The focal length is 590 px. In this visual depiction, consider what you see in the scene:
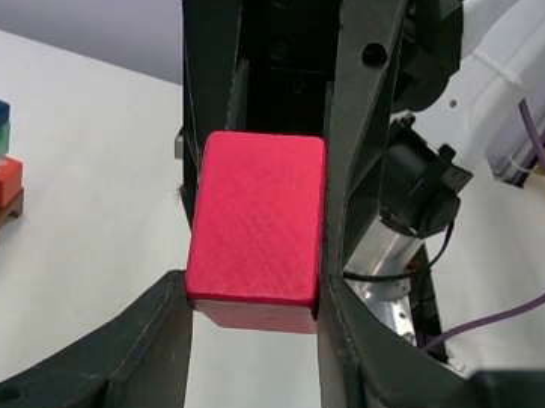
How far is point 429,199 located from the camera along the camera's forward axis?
508mm

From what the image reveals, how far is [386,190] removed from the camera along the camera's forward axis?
1.701 ft

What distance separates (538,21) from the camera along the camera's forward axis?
1.481 feet

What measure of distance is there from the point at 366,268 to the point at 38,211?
311 mm

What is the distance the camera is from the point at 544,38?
45.2cm

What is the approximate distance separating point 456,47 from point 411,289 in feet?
1.017

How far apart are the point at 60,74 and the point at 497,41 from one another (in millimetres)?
492

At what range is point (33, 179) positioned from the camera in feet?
1.839

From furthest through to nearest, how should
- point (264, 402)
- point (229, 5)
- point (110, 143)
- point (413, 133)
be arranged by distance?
1. point (110, 143)
2. point (413, 133)
3. point (264, 402)
4. point (229, 5)

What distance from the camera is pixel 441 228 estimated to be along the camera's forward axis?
52.5 centimetres

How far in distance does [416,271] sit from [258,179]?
1.594ft

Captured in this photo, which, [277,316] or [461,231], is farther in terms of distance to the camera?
[461,231]

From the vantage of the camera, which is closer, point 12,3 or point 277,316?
point 277,316

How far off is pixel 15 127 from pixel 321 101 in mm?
478

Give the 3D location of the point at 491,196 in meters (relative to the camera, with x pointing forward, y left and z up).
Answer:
(0.810, -0.305, 0.010)

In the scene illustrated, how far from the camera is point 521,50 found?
1.506ft

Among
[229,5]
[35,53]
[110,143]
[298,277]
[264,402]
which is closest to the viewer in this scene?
[298,277]

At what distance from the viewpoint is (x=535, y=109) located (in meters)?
0.761

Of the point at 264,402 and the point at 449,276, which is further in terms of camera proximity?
the point at 449,276

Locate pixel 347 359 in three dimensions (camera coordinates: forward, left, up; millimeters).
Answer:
(90, -12, -24)

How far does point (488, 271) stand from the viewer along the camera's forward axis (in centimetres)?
67.5

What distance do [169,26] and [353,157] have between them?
62.7 centimetres

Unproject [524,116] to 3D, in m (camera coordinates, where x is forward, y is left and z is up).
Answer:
(0.484, -0.210, 0.072)
